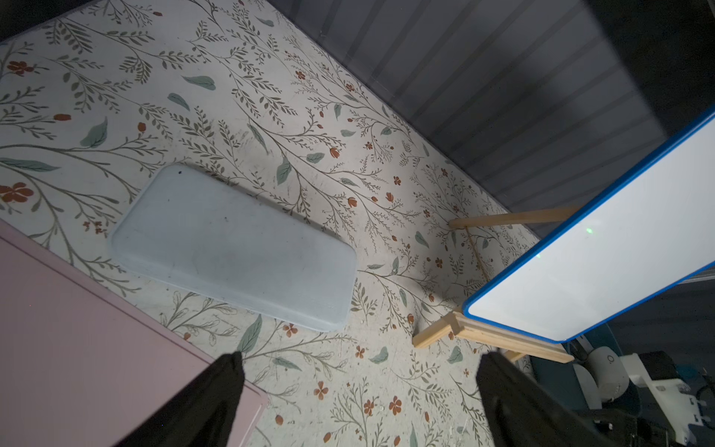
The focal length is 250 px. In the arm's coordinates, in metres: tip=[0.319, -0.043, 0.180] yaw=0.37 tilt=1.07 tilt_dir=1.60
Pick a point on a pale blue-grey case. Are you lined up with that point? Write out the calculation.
Pale blue-grey case: at (240, 247)
Going straight down, the gripper lands at: (257, 368)
Error right in the image: about -0.038 m
Error up in the image: about 0.088 m
Image right, in the arm's axes = (cos(yaw), sin(yaw)) = (cos(0.37), sin(0.37)) = (0.932, 0.362)
Image up, in the arm's axes = (-sin(yaw), cos(yaw)) = (-0.362, 0.932)
Move = error right * image right + error up * image up = -0.038 * (0.932, 0.362) + 0.088 * (-0.362, 0.932) = (-0.067, 0.068) m
New position = tip + move = (0.319, -0.043) + (-0.067, 0.068) = (0.252, 0.025) m
Distance to move = sqrt((-0.067)^2 + 0.068^2) = 0.095 m
Lined up (within 0.02 m)? 0.095 >= 0.02, so no
